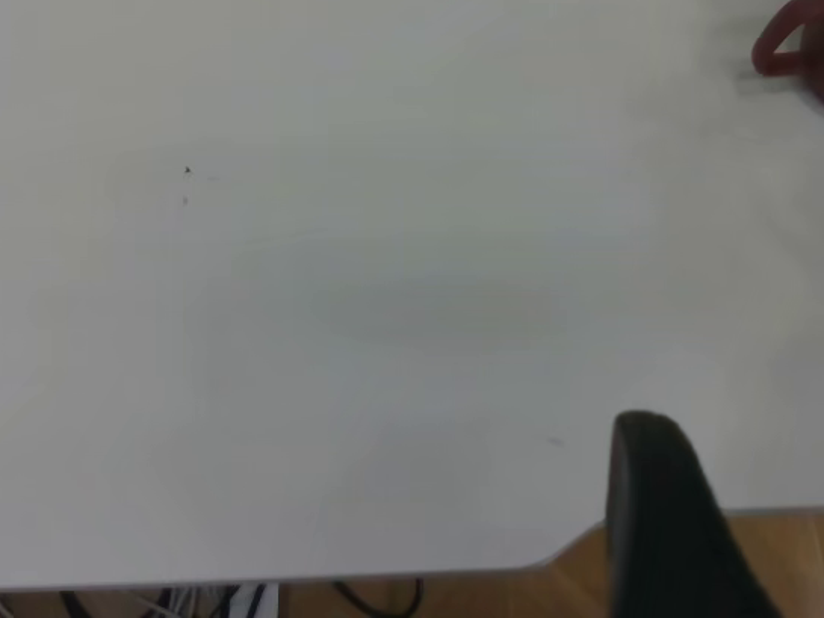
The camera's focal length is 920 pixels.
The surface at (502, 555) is 0.0cm above the table.
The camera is 46.4cm above the table.
